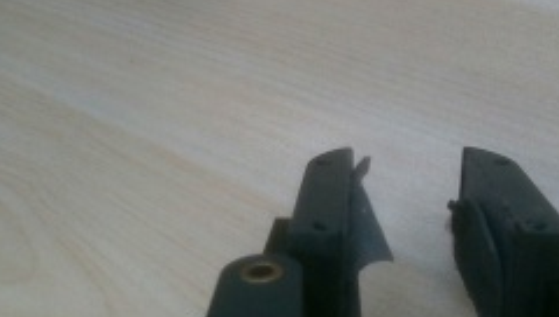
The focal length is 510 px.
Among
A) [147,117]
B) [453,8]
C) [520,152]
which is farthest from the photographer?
[147,117]

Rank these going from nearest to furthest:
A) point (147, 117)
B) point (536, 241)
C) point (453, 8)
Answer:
1. point (536, 241)
2. point (453, 8)
3. point (147, 117)

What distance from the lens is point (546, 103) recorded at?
0.12m

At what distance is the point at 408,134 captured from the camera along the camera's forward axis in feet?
0.44

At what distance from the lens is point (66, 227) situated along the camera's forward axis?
161 millimetres

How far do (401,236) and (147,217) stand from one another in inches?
2.88

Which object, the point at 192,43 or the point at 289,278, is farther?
the point at 192,43

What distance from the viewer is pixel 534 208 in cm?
7.1

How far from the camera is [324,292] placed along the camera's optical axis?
7.1cm

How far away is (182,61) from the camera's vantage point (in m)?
0.17

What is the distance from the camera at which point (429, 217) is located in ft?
0.40

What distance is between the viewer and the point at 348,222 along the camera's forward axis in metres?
0.08

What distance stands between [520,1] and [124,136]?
126 millimetres

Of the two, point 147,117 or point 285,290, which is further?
point 147,117

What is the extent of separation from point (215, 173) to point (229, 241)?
0.82 inches

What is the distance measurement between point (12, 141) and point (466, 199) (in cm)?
15.4

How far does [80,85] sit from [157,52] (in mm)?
29

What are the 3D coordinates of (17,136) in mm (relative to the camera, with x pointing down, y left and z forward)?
(-7, 85, 183)

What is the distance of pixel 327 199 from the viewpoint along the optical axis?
0.08 m

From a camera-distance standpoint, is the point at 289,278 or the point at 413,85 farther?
the point at 413,85

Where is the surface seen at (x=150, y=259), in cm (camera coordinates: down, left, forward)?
(2.8, 3.5, 14.7)

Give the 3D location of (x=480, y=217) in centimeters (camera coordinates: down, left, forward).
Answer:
(1.0, -3.3, 7.9)
